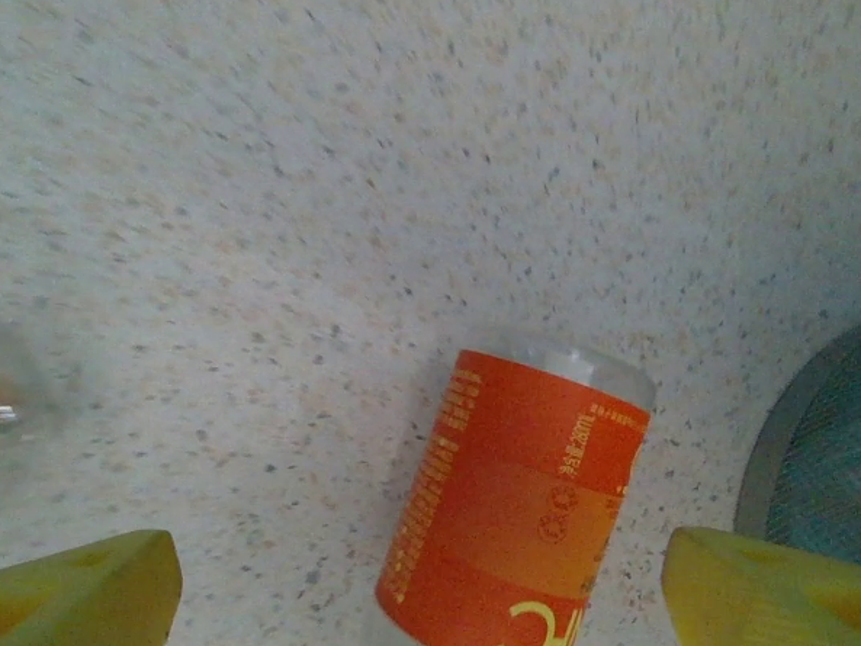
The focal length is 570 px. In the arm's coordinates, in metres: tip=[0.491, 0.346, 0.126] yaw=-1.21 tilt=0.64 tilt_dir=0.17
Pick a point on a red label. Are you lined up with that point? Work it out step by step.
Red label: at (504, 529)
Where the gripper would land, going straight down: (376, 499)
Gap right in the picture ≈ 0.027 m
Gap up in the picture ≈ -0.003 m
Picture right, in the arm's axes = (cos(yaw), sin(yaw)) = (cos(-1.21), sin(-1.21)) = (0.353, -0.936)
Picture up, in the arm's axes = (-sin(yaw), cos(yaw)) = (0.936, 0.353)
Move = gap right × picture right + gap up × picture up = 0.027 × (0.353, -0.936) + (-0.003) × (0.936, 0.353) = (0.007, -0.026) m
Goal = tip + move = (0.491, 0.346) + (0.007, -0.026) = (0.498, 0.320) m
Distance to move = √(0.007² + (-0.026)²) = 0.027 m
Lined up (within 0.02 m)? 0.027 ≥ 0.02, so no
